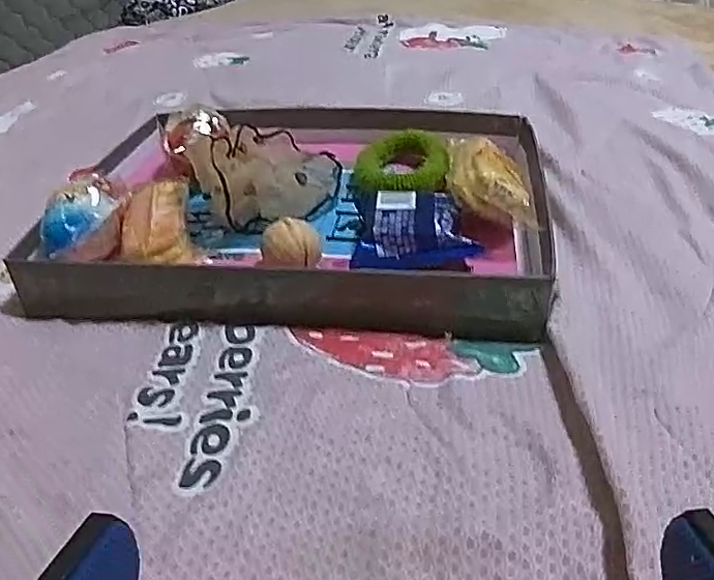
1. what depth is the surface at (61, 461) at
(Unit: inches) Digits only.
9.2
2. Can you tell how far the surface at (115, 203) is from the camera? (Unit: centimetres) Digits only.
35.6
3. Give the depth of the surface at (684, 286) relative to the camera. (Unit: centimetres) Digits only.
31.5
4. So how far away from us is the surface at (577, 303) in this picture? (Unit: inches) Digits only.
12.1
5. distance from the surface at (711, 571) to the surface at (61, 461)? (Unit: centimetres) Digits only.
23.5
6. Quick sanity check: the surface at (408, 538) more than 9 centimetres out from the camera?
Yes.
